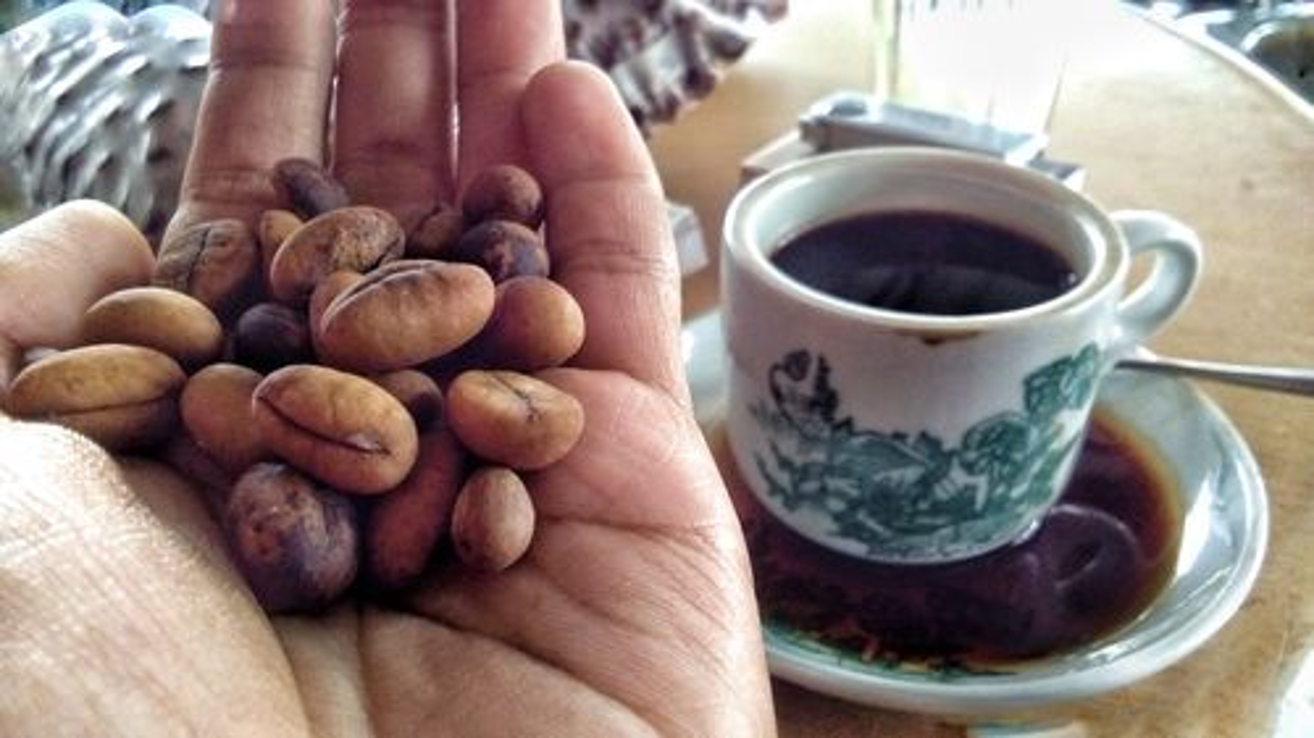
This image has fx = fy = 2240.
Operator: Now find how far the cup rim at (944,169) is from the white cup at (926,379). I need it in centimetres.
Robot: 6.9 cm
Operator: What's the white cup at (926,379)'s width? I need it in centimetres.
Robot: 9.2 cm
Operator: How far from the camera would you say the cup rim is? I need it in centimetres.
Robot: 52.1 cm
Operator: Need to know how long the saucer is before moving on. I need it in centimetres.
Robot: 11.2 cm
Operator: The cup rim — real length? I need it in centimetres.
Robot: 9.0 cm
